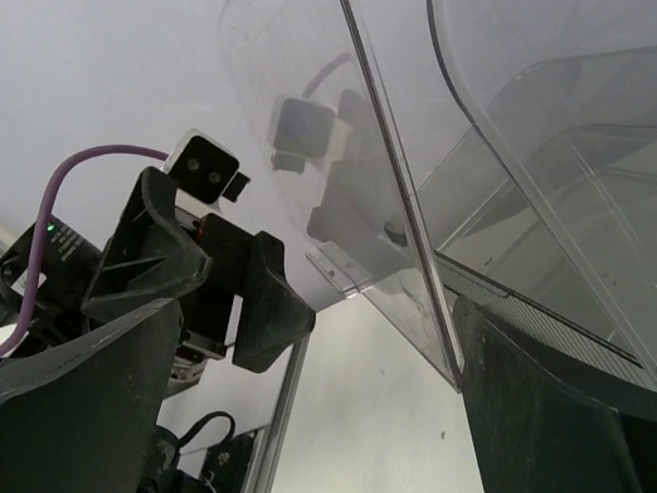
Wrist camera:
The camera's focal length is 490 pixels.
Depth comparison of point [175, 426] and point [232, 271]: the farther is point [175, 426].
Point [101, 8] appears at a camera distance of 527 millimetres.
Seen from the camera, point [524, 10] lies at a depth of 456 millimetres.
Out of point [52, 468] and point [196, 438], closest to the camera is point [52, 468].
